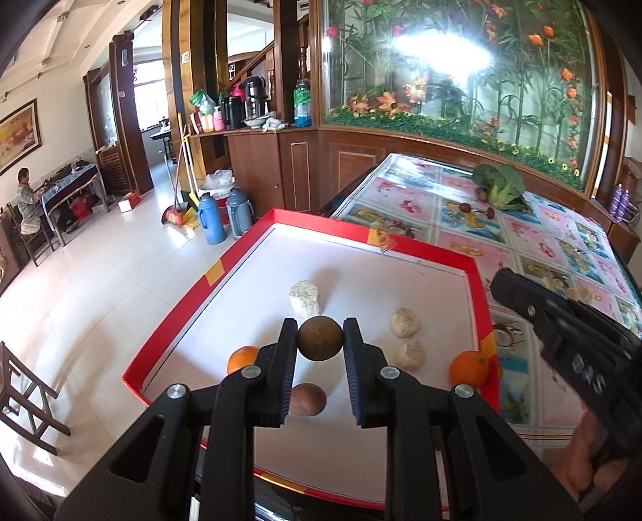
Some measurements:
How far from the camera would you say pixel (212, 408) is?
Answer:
~64 mm
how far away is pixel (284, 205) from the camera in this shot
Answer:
~1570 mm
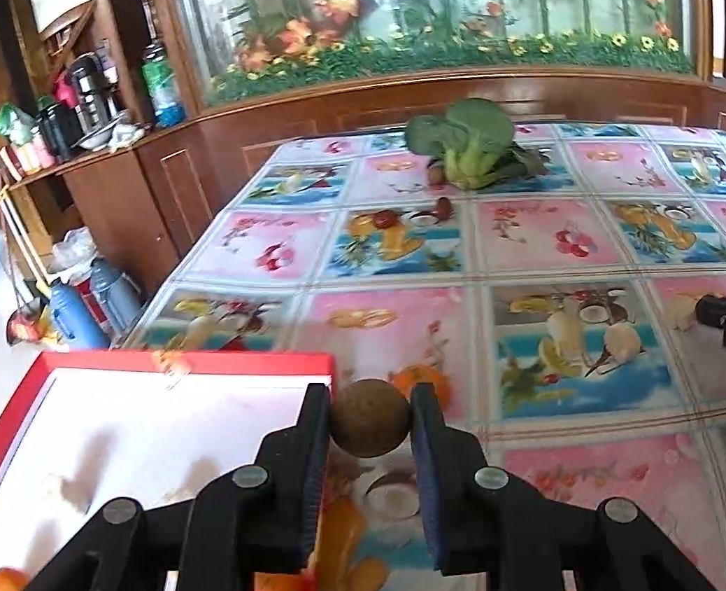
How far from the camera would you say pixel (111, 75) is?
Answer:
~1375 mm
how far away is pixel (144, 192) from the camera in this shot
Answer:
~1327 mm
